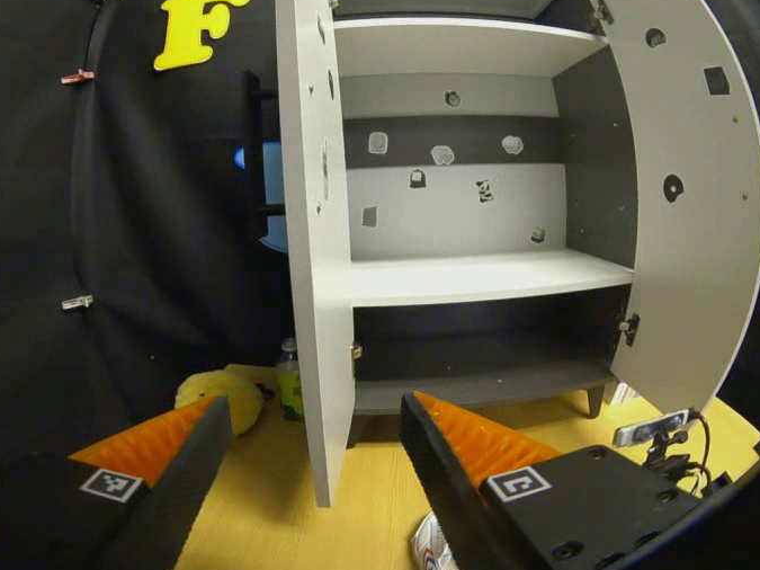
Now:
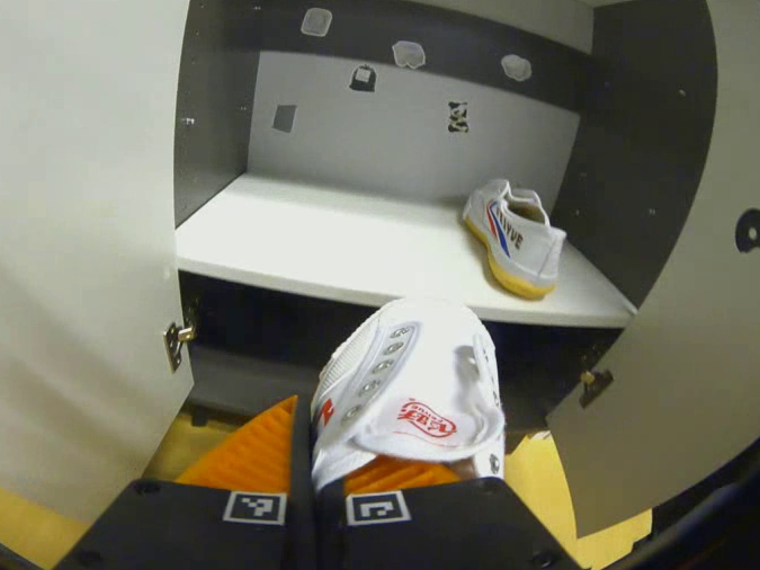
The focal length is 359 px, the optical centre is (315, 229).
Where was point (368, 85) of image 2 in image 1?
[421, 182]
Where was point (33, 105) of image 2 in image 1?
[328, 197]
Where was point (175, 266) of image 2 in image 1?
[352, 304]
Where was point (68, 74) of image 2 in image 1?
[331, 185]
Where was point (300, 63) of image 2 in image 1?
[373, 175]
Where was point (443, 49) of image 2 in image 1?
[463, 145]
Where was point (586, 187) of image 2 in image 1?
[581, 212]
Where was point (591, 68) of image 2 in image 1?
[560, 126]
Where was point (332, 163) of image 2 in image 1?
[409, 240]
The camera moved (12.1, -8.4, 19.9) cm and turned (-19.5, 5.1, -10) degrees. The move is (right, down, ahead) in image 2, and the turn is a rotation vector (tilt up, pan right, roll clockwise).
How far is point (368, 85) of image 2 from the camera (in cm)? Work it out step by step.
Same point in image 1: (421, 182)
Lens distortion: too large to triangulate
Depth ≈ 46.3 cm
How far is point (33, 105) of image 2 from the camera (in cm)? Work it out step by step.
Same point in image 1: (328, 197)
Lens distortion: too large to triangulate
Depth ≈ 11.1 cm
